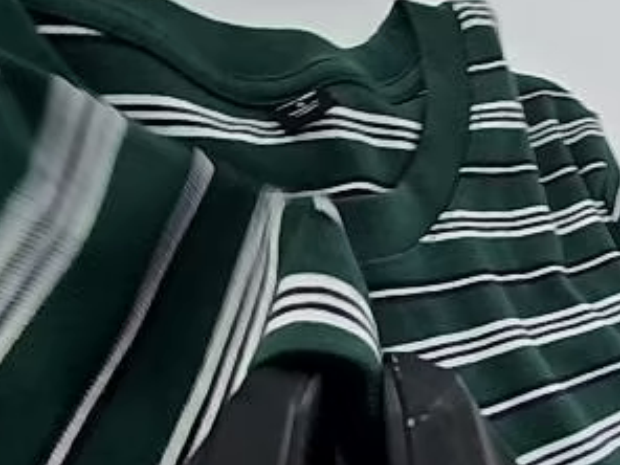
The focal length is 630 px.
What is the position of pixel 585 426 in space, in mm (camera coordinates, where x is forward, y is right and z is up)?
(165, 77, -54)

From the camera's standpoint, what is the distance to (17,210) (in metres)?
0.102

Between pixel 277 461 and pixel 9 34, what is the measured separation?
0.347 ft

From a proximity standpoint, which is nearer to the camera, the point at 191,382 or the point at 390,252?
the point at 191,382

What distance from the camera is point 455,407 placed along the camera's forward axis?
70 millimetres

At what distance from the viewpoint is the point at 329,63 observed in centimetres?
18.3

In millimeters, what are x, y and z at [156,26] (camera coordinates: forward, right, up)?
(160, -35, 46)

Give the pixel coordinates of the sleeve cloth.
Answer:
(264, 327)

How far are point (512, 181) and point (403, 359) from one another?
0.136 metres

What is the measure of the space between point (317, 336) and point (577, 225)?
0.161m

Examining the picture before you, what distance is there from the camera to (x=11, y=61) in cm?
11.7

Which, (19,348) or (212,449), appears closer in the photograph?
(212,449)

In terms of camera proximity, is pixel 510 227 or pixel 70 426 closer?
pixel 70 426

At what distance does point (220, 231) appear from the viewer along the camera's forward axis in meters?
0.123

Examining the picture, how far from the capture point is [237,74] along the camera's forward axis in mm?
166

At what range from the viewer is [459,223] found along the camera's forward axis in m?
0.181

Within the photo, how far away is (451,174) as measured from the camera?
7.46 inches

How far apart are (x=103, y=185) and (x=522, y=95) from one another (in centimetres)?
18.0
